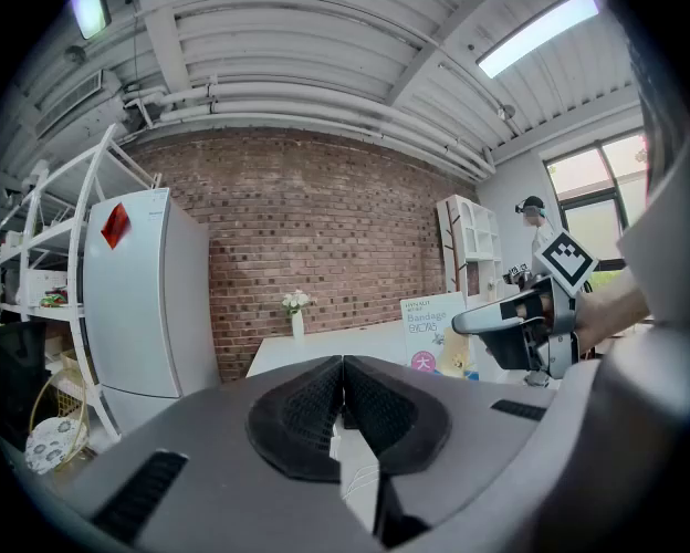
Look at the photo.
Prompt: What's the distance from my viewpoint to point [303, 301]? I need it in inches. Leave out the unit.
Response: 42

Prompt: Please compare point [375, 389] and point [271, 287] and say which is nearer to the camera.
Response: point [375, 389]

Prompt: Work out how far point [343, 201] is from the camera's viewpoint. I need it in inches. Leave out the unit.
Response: 55

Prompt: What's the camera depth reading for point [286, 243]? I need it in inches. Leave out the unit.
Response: 47

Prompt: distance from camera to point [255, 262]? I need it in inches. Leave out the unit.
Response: 44

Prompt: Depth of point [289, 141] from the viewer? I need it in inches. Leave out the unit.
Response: 49

